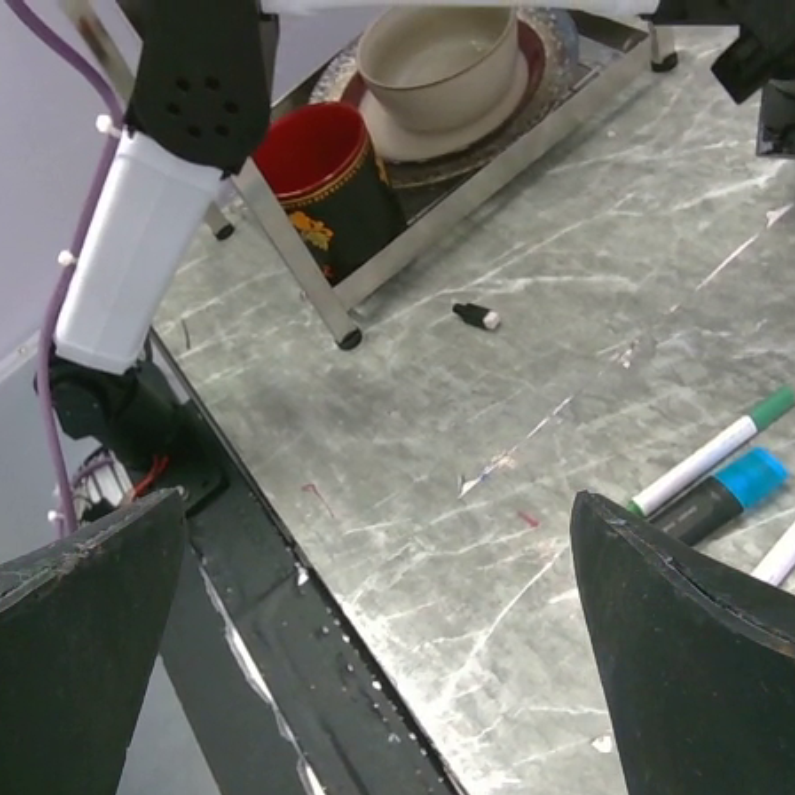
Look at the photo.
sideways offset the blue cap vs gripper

Maybe 20 cm to the right.

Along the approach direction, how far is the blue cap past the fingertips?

Estimated 15 cm.

